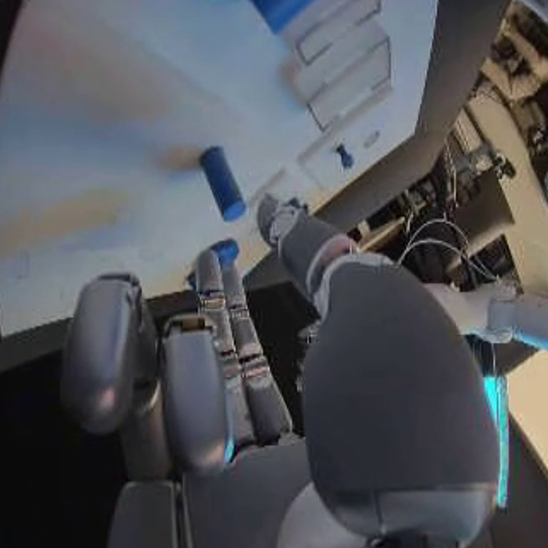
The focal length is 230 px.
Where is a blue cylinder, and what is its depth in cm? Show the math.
Location: (219, 173)
Endpoints: (208, 148), (236, 218)
Span in the image = √((236 - 208)² + (218 - 148)²) = 75 px
Actual span ≈ 4.4 cm
Depth = focal length · actual span / span in the image = 230 · 4.4 / 75 = 13.5 cm
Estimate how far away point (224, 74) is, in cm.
9.5
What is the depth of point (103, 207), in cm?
10.9
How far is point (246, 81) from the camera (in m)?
0.11
